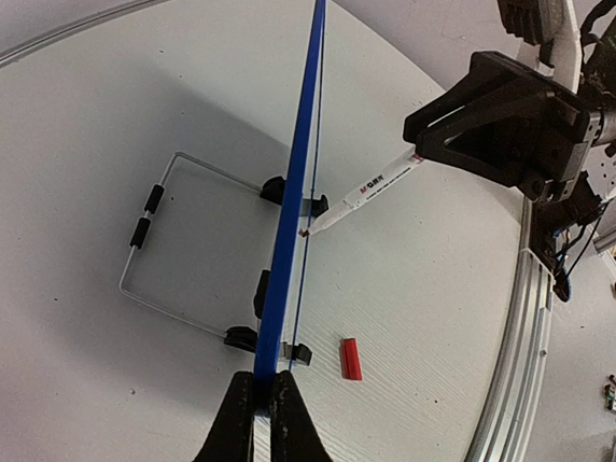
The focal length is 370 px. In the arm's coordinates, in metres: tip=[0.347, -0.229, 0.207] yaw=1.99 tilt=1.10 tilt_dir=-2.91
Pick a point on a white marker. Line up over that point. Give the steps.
White marker: pixel (408, 161)
Going straight down, the gripper lands at: (177, 405)
Error right in the image ≈ 0.089 m
Error up in the image ≈ 0.118 m
Image right, in the arm's axes = (cos(yaw), sin(yaw)) = (cos(1.99), sin(1.99)) = (-0.407, 0.913)
Image up, in the arm's axes = (-sin(yaw), cos(yaw)) = (-0.913, -0.407)
Move = error right * image right + error up * image up = 0.089 * (-0.407, 0.913) + 0.118 * (-0.913, -0.407) = (-0.144, 0.033) m
New position = tip + move = (0.347, -0.229) + (-0.144, 0.033) = (0.203, -0.196) m
Length of the move = sqrt((-0.144)^2 + 0.033^2) = 0.148 m
Lined up before the move (within 0.02 m)? 0.148 >= 0.02, so no
